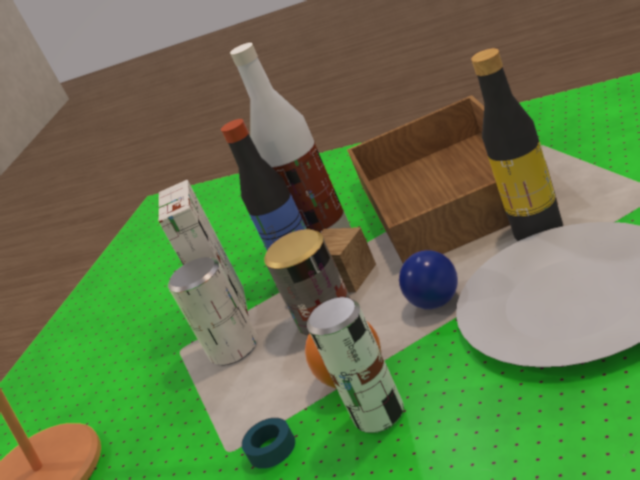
<question>Depth-wise, how much farther is the ball at pixel (428, 280) than the can at pixel (355, 364) in metres?</question>
<answer>0.140</answer>
<question>What is the depth value of the bottle at pixel (515, 153) in metres?</question>
<answer>0.929</answer>
<question>Looking at this photo, what's the depth of the spot at pixel (402, 160) in metres?</question>
<answer>1.288</answer>
<question>Estimate depth: the spot at pixel (84, 361). In metres, please.</question>
<answer>1.166</answer>
<question>Which lies at a shorter distance from the camera: the spot at pixel (516, 242) or the spot at pixel (331, 227)?</question>
<answer>spot at pixel (516, 242)</answer>
